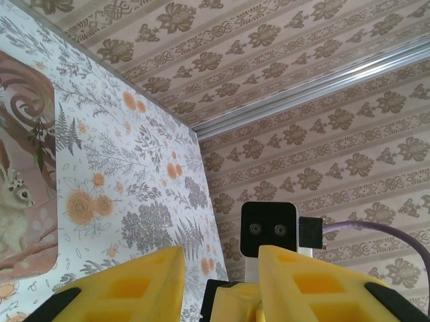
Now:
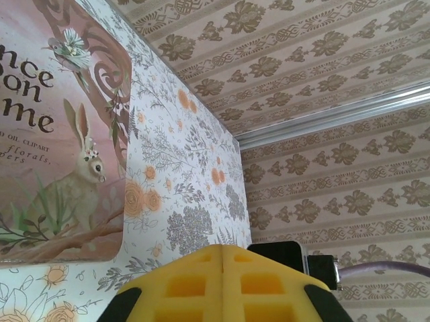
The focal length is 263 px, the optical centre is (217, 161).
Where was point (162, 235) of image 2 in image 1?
[117, 235]
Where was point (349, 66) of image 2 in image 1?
[287, 53]
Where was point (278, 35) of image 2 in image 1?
[213, 31]
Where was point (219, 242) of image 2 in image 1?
[180, 233]
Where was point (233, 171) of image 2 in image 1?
[191, 162]
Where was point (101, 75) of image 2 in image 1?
[19, 107]
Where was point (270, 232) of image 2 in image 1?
[233, 215]
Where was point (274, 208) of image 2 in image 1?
[235, 192]
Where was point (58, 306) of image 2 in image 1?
[12, 317]
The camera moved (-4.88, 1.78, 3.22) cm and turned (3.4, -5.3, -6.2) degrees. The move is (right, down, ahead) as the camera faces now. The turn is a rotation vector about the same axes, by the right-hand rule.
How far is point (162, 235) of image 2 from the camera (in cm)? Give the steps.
Match in image 1: (117, 235)
Lens distortion: small
With the camera's turn undone = (117, 235) rotated by (-3.4, 5.3, 6.2) degrees = (134, 240)
Parallax in x = 134 - 162 = -28 px
Pixels from centre = 134 - 217 = -83 px
Depth = (focal length · move right - pixels from centre · move ahead) / parallax = (263 · (-4.88) - (-83) · 3.22) / (-28) = (-1283.44 - (-267.26)) / (-28) = -1016.18 / (-28) = 36.3 cm
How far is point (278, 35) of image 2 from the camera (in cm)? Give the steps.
Match in image 1: (213, 31)
Lens distortion: small
With the camera's turn undone = (213, 31) rotated by (-3.4, 5.3, 6.2) degrees = (250, 51)
Parallax in x = 250 - 278 = -28 px
Pixels from centre = 250 - 217 = 33 px
Depth = (focal length · move right - pixels from centre · move ahead) / parallax = (263 · (-4.88) - 33 · 3.22) / (-28) = (-1283.44 - 106.26) / (-28) = -1389.7 / (-28) = 49.6 cm
